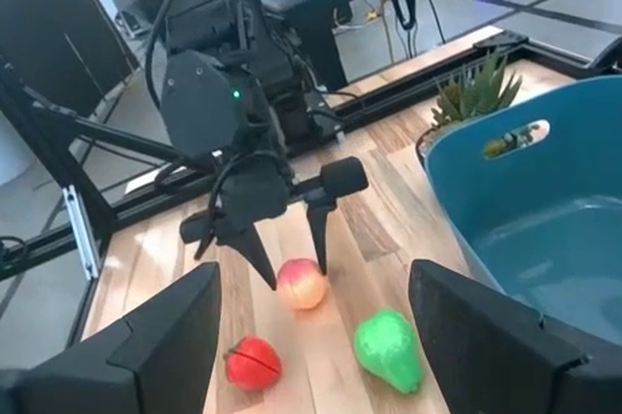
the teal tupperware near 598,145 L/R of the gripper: Right.
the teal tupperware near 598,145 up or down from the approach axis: Down.
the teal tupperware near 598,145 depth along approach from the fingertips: 277 millimetres.
